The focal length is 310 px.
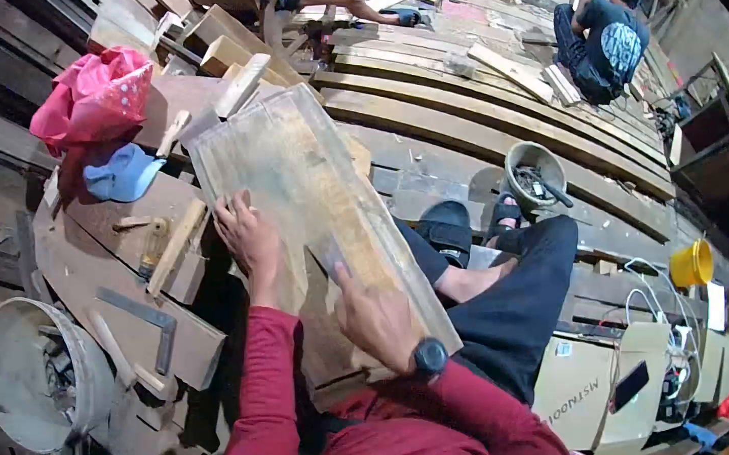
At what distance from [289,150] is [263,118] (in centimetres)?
9.5

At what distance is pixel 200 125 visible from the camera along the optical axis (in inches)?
22.42

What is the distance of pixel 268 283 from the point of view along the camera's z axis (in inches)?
17.67

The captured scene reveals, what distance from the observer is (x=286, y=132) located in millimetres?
550

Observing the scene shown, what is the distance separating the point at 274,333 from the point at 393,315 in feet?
0.589

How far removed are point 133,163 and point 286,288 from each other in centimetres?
49.6

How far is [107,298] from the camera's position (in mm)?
474

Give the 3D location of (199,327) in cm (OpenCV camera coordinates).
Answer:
(-28.7, 17.5, 46.9)

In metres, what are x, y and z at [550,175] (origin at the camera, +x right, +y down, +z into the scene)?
(0.825, -0.237, 1.181)

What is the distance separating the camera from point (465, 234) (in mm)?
646

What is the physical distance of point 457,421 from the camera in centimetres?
35.5

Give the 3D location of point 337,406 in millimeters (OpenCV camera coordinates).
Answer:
(-41, 296, 454)

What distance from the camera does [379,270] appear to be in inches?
19.94

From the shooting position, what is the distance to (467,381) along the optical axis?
36.8cm

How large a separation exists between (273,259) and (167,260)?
0.231 meters

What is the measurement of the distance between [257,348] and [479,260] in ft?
1.873

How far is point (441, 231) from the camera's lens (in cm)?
64.6
